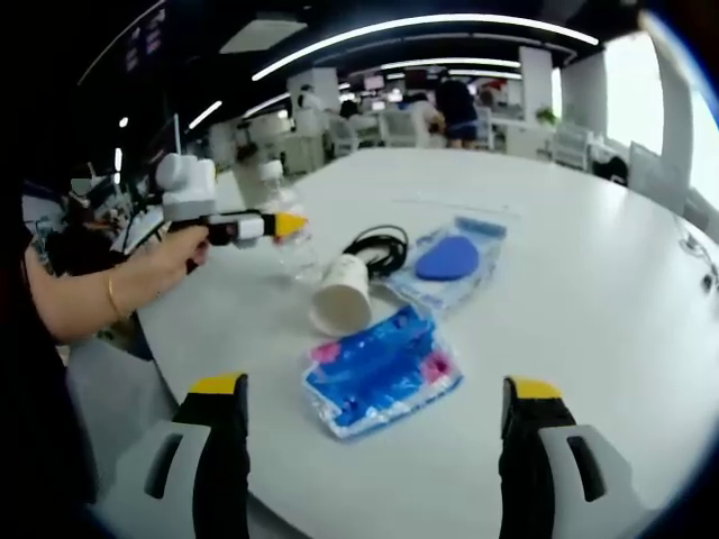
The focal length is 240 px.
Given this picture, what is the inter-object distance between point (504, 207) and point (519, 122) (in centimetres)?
280.0

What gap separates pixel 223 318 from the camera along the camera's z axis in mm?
314

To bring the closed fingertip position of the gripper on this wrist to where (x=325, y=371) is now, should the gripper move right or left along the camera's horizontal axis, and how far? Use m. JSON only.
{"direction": "left", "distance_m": 0.054}

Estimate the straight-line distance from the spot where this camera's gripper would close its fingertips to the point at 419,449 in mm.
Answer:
101

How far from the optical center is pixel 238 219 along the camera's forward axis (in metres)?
0.228

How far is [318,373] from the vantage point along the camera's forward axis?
20.0 centimetres

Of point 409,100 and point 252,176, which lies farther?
point 252,176

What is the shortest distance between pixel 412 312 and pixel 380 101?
375.3 cm

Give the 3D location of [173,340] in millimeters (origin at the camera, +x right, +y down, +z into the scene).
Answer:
(-335, 114, 286)

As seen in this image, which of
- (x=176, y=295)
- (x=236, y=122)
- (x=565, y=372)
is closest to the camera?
(x=565, y=372)

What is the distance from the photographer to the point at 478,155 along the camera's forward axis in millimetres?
803

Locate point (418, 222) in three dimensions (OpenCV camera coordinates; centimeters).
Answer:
(8.7, -9.5, 43.5)

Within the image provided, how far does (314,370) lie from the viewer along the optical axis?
20.4 centimetres

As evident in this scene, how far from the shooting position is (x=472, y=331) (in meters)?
0.240

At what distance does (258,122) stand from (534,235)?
5.783 m

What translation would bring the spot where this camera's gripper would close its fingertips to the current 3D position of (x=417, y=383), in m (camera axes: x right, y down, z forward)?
(0.031, 0.047, 0.075)

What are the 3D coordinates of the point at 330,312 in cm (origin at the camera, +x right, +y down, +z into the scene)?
(-4.3, 4.2, 24.8)

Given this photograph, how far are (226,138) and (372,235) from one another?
18.878ft

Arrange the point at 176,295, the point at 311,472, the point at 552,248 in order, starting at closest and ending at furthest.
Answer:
the point at 311,472, the point at 552,248, the point at 176,295

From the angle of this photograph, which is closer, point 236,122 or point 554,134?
point 554,134

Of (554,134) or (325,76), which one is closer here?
(554,134)

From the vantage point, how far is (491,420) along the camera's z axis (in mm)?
162

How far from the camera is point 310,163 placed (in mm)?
3500

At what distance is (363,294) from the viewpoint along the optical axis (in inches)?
9.30

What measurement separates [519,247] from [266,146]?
545.2cm

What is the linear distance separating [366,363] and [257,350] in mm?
150

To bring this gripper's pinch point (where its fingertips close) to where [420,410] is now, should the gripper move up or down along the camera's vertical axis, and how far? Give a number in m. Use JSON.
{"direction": "down", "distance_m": 0.068}
